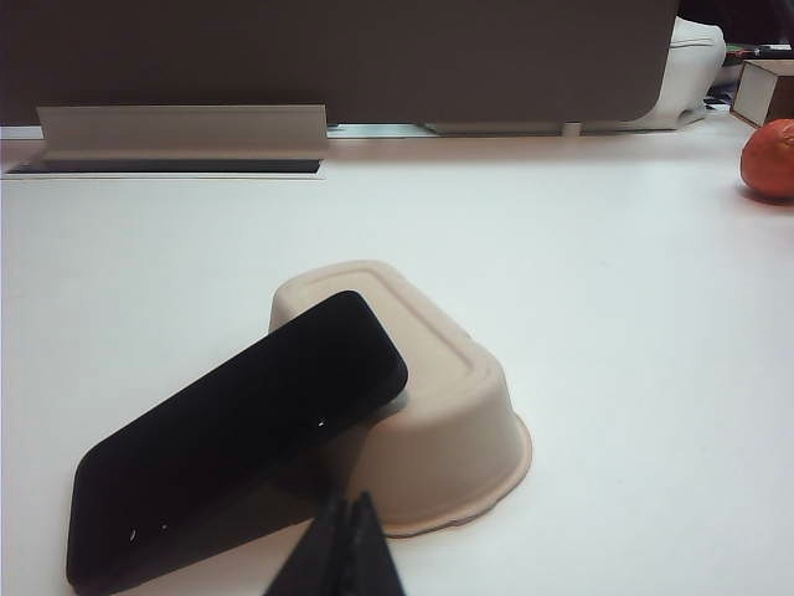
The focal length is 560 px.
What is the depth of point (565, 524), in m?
0.257
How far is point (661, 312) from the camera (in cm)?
40.3
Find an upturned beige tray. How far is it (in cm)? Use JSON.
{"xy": [436, 411], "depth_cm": 24.3}
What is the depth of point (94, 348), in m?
0.376
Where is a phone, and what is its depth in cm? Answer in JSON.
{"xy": [236, 435], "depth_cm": 24.8}
